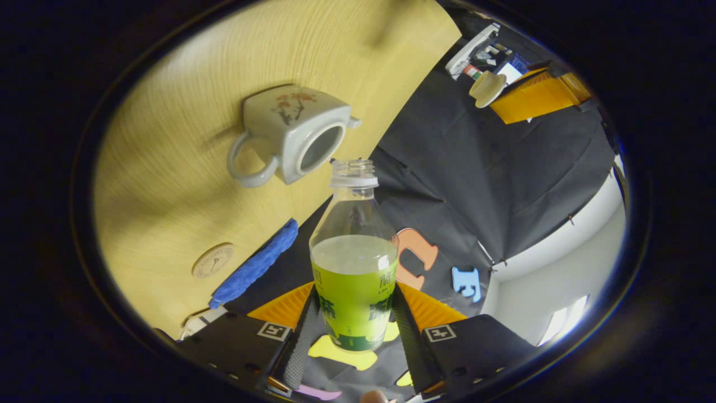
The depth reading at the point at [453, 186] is ninety centimetres.
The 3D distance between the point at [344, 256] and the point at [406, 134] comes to eighty-eight centimetres.
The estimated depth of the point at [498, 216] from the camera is eighty-six centimetres.
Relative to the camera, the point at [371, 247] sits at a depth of ten centimetres.
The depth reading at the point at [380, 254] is ten centimetres.
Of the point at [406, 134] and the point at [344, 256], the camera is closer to the point at [344, 256].
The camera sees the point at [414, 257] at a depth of seventy-five centimetres.
